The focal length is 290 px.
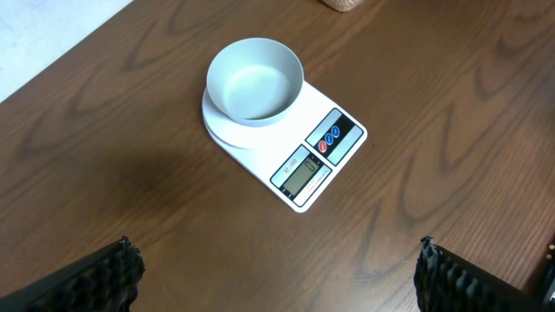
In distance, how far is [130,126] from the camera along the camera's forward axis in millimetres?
437

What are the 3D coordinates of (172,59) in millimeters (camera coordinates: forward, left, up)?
(475, 171, 156)

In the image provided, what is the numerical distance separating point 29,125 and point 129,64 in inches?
6.86

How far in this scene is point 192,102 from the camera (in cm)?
44.8

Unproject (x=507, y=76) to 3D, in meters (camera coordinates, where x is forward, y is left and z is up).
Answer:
(0.449, -0.360, 0.124)

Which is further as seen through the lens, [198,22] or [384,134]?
[198,22]

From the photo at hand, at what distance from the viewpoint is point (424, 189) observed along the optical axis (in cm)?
39.5

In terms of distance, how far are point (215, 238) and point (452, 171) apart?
1.105 ft

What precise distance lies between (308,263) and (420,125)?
0.840ft

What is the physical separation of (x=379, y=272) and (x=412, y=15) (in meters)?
0.420

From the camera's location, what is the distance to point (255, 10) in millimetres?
505

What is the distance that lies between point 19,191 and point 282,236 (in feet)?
1.228

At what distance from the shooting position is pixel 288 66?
0.389 meters

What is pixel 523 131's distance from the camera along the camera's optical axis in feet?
1.371

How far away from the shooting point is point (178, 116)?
0.441m

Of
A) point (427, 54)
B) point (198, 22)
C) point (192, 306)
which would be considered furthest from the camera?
point (198, 22)

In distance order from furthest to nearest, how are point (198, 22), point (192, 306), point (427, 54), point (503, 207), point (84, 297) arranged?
1. point (198, 22)
2. point (427, 54)
3. point (503, 207)
4. point (192, 306)
5. point (84, 297)

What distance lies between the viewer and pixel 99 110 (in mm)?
448

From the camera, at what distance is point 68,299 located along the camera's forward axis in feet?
0.214

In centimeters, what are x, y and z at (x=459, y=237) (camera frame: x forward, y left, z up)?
(37.2, -23.5, -10.6)

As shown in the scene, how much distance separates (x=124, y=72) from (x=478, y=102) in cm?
55.4

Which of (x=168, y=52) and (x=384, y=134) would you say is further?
(x=168, y=52)

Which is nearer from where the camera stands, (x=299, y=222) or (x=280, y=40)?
(x=299, y=222)
